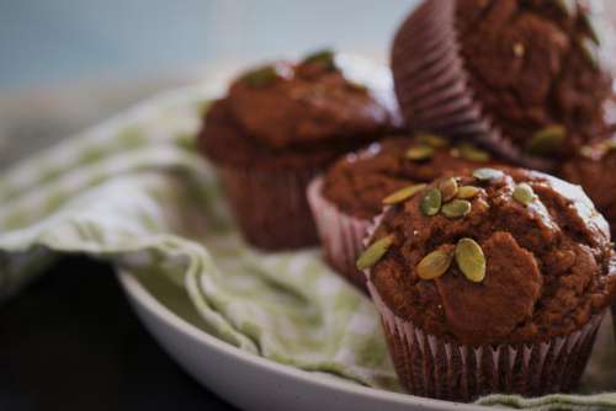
Prompt: how long the cupcake at 292,138 in real life
Response: 7.1 cm

Prompt: how far between the green pumpkin seed at 471,260 and the cupcake at 292,138
Response: 12.1 cm

Prompt: How far should the jaws open to grab the green pumpkin seed at 471,260?
Response: 0.7 cm

Prompt: The length of the green pumpkin seed at 471,260 is what?
Response: 1.2 cm

Prompt: How far away from the viewer does the purple paper liner at 483,362 sit?
Response: 30.6 cm

Prompt: Would you say the green pumpkin seed at 471,260 or the cupcake at 292,138 is farther from the camera?
Response: The cupcake

